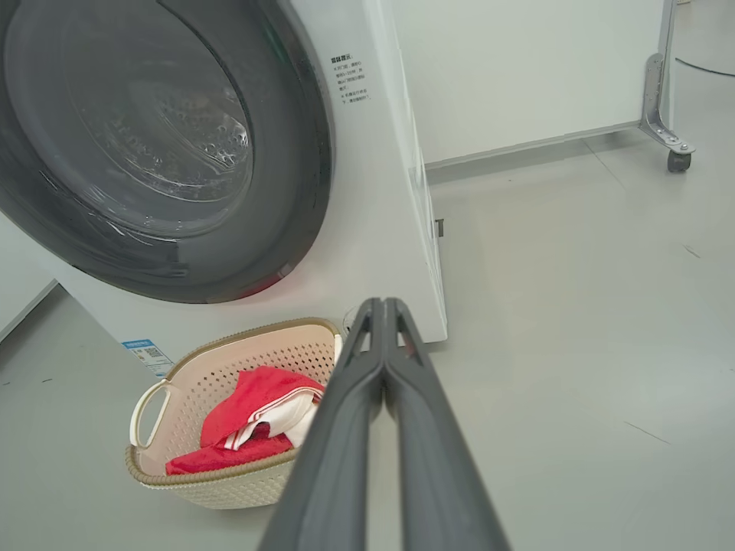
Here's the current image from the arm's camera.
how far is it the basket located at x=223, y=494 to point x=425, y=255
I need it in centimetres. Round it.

37

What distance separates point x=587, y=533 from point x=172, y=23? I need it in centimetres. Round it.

64

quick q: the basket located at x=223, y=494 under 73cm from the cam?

Yes.

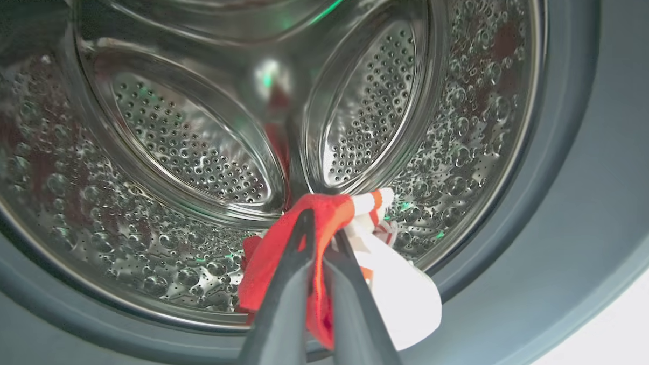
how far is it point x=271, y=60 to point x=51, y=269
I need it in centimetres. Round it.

30

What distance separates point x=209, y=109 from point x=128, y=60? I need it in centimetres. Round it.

11

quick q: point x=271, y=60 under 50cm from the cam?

Yes.

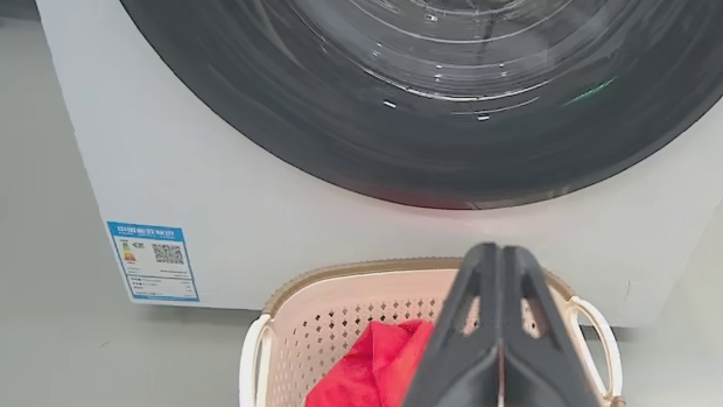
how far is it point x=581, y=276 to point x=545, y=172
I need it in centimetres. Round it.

18

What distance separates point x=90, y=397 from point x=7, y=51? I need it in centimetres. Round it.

74

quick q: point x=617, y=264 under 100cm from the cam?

Yes.

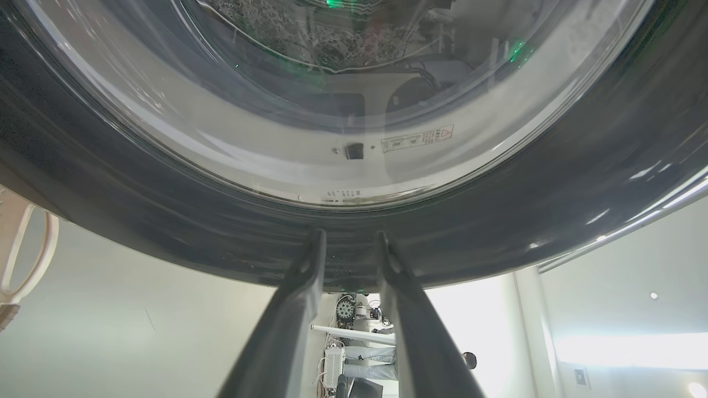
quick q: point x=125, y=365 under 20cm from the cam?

No.

